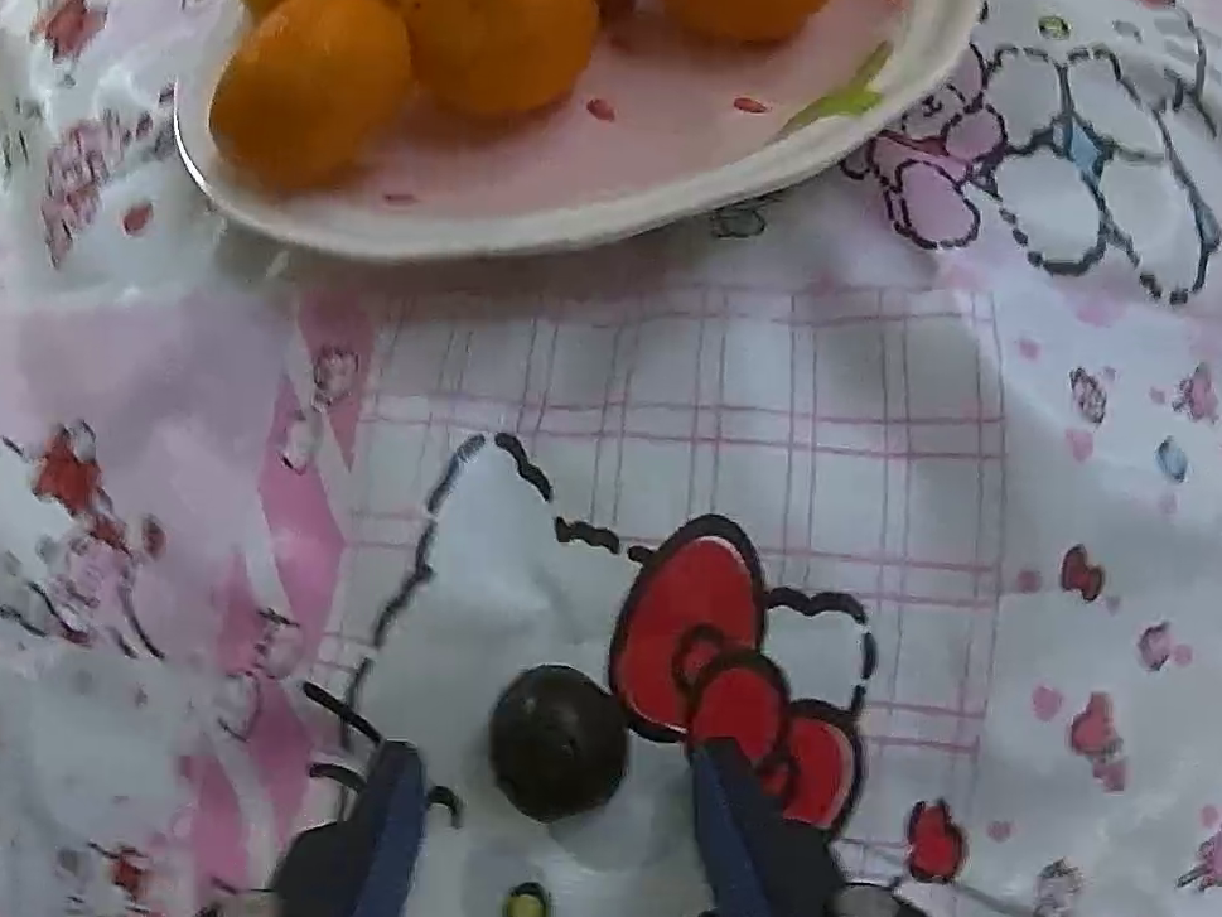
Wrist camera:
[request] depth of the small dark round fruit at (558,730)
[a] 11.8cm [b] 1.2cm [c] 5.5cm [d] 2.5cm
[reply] [a]
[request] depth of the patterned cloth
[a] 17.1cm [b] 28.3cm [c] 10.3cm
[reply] [c]
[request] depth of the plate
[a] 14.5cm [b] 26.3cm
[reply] [a]
